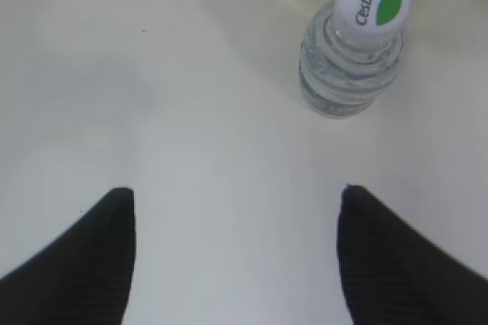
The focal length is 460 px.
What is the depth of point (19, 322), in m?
0.06
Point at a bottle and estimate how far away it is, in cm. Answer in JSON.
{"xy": [354, 47], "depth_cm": 21.9}
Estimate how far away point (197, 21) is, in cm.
40.4
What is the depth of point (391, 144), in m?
0.36
